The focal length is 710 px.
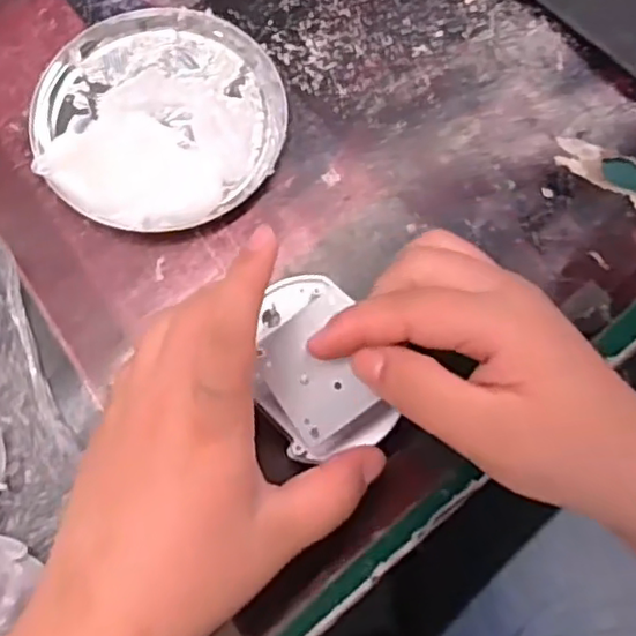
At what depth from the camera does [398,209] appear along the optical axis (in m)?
0.351

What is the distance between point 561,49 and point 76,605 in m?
0.347

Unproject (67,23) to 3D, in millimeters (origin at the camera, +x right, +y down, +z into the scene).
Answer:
(-141, -165, 357)

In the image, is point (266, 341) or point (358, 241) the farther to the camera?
point (358, 241)

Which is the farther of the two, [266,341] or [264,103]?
[264,103]

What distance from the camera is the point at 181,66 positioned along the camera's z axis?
0.358m

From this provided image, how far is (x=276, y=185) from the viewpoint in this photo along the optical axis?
34.8 centimetres

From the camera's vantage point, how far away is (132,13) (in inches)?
13.87

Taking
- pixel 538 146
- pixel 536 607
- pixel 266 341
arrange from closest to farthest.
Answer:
pixel 266 341
pixel 538 146
pixel 536 607

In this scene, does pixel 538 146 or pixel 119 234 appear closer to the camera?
pixel 119 234

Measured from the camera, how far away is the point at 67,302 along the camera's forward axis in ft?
1.054

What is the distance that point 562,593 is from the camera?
0.517 metres

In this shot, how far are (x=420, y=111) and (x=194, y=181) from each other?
12.6 centimetres

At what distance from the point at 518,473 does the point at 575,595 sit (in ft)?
0.941

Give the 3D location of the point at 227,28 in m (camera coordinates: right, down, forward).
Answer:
(-0.048, -0.157, 0.356)

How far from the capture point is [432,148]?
360 mm

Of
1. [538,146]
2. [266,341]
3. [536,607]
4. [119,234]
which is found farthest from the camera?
[536,607]

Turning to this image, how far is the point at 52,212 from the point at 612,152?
0.282 m

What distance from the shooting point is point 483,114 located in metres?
0.371

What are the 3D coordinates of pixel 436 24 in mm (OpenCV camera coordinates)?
(67, -166, 383)

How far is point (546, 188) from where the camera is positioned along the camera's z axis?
1.193 feet

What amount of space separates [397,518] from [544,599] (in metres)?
0.240

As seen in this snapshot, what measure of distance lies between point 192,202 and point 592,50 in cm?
23.4
